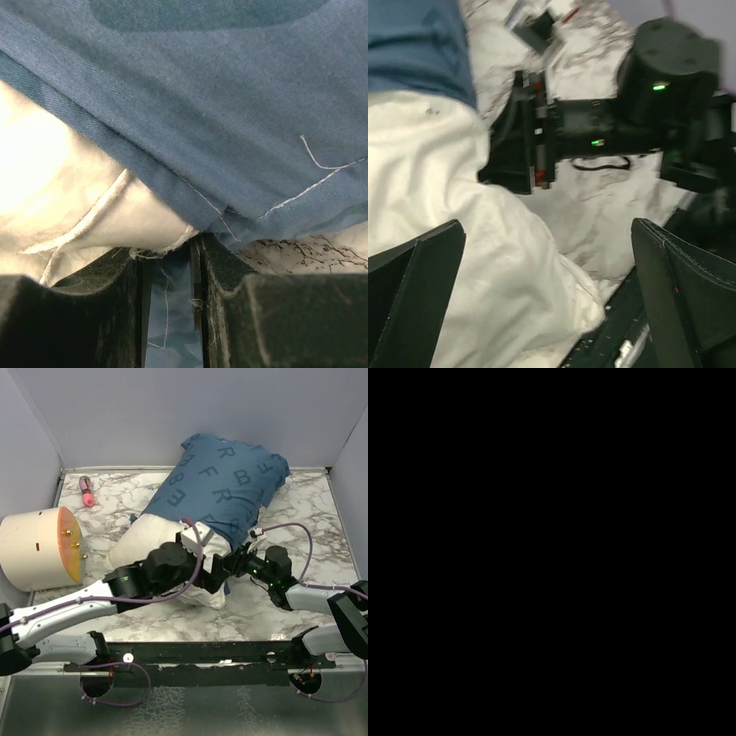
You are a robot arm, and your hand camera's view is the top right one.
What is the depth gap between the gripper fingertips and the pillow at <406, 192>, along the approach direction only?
34 mm.
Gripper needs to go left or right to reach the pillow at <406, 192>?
Left.
